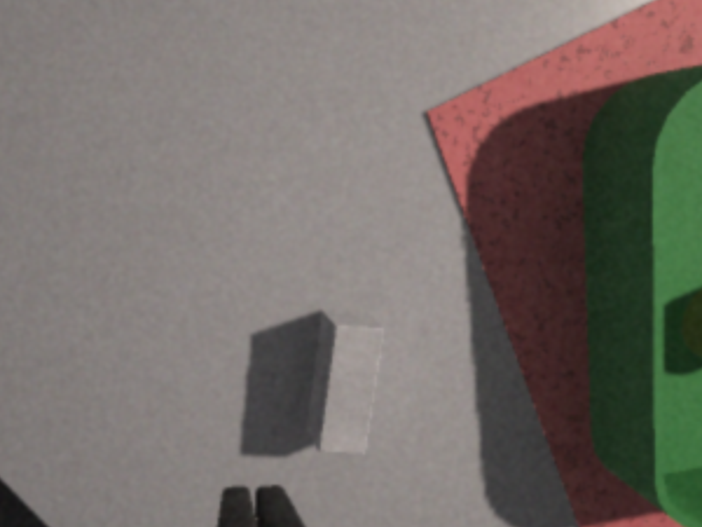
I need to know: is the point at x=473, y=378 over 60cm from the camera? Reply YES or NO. NO
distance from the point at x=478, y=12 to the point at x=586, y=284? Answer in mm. about 161mm
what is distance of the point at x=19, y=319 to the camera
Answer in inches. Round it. about 15in
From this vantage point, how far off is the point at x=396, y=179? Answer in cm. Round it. about 43cm
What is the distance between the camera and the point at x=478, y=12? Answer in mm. about 421mm
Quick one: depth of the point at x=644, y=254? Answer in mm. about 404mm
